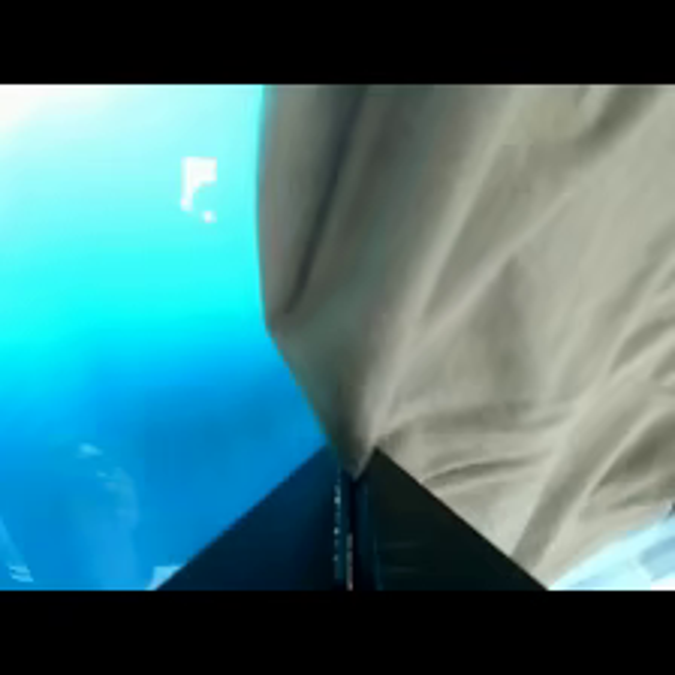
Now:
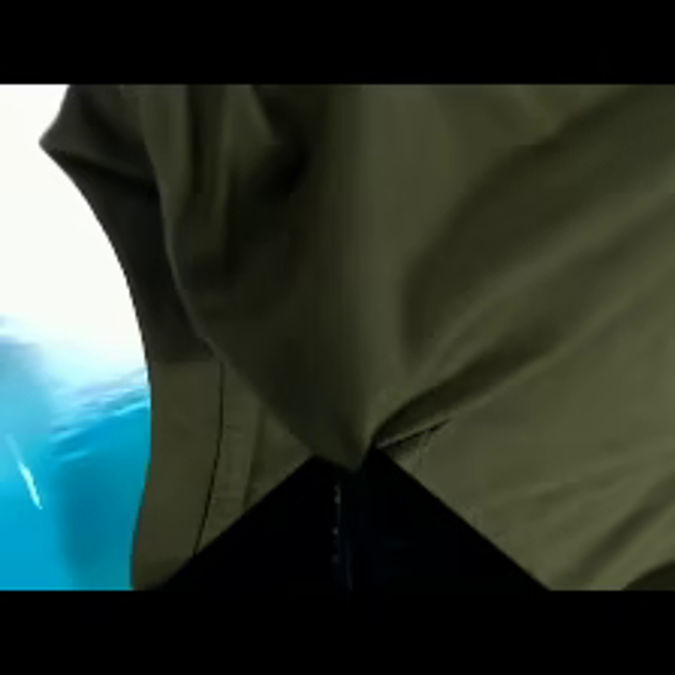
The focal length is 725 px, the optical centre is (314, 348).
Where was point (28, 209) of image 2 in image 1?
out of view
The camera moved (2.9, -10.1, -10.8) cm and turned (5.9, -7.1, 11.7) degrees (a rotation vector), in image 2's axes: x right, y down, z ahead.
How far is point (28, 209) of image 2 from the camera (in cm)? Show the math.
Same point in image 1: out of view, so can't triangulate
Depth ~ 18.6 cm
